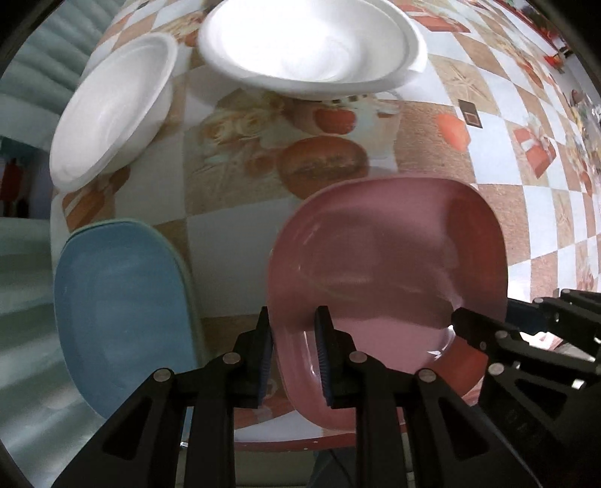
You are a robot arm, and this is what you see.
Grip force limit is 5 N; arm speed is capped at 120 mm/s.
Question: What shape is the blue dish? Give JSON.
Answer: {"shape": "rounded square"}

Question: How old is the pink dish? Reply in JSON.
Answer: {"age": null, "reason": "can't tell from the photo"}

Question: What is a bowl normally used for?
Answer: Holding or serving food

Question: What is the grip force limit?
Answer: The grip force limit is 5 N.

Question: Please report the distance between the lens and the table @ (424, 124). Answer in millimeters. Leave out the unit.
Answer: 116

